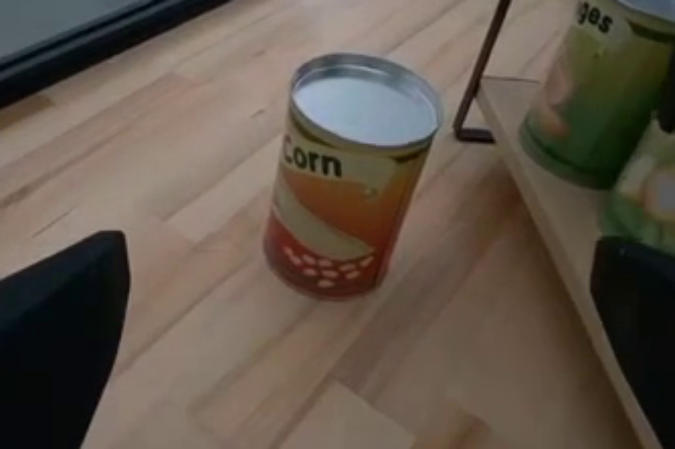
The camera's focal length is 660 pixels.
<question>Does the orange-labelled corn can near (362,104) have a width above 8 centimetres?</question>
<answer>No</answer>
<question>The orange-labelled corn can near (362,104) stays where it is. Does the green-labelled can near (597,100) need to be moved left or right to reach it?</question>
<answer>Left</answer>
